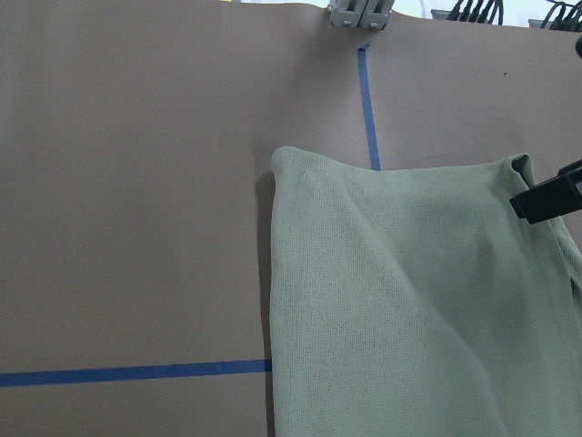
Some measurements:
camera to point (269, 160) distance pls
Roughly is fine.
~43 cm

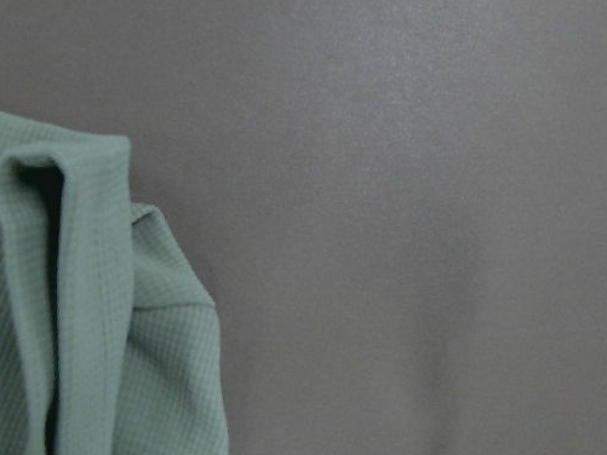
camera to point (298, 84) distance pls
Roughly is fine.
~18 cm

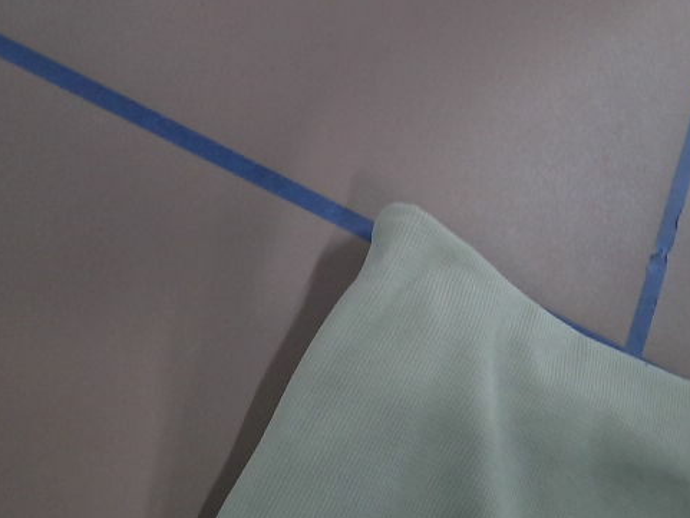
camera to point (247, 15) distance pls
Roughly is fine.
~33 cm

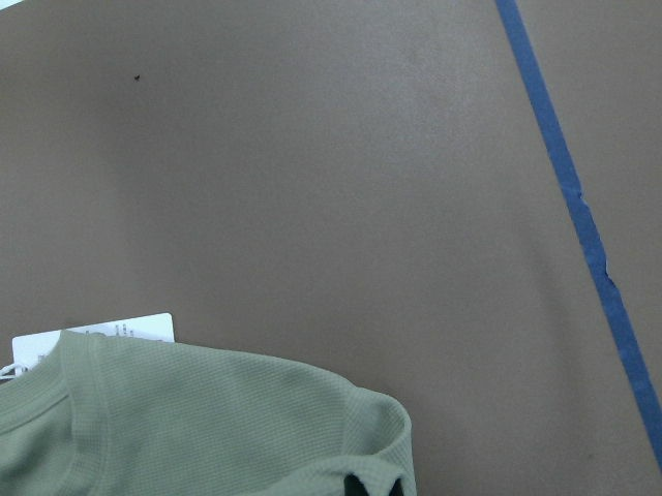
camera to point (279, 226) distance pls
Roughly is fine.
~27 cm

